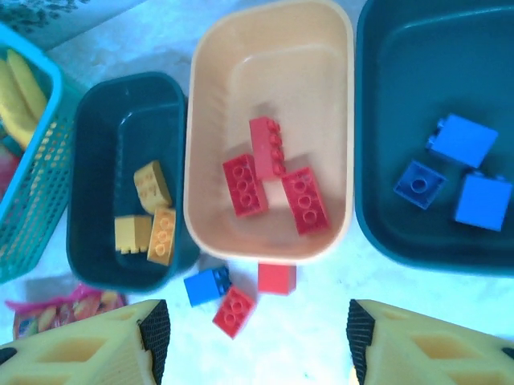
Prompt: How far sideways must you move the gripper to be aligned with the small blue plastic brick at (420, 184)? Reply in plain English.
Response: My estimate is 14.4 cm right.

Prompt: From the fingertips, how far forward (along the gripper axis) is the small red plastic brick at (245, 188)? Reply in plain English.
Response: It's 24.8 cm.

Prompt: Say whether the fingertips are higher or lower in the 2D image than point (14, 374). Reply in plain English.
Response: In the 2D image, the fingertips appear higher than point (14, 374).

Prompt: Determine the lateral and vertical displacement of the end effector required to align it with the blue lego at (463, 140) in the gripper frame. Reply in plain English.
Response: Shift 16.8 cm right and 0.2 cm up.

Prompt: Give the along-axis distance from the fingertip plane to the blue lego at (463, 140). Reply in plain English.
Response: Estimated 18.1 cm.

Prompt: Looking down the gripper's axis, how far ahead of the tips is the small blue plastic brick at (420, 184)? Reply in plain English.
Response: The small blue plastic brick at (420, 184) is 18.5 cm ahead.

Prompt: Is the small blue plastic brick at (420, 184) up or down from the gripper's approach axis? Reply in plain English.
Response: In the end effector's frame, the vertical direction toward the small blue plastic brick at (420, 184) is down.

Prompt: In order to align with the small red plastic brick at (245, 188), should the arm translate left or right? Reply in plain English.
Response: Going by the photo, left.

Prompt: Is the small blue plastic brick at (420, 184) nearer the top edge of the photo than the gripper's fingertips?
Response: Yes.

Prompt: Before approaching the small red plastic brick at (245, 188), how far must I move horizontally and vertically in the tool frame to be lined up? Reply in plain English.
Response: To center the small red plastic brick at (245, 188) on the tool axis, the gripper moves 1.2 cm left and 7.1 cm down.

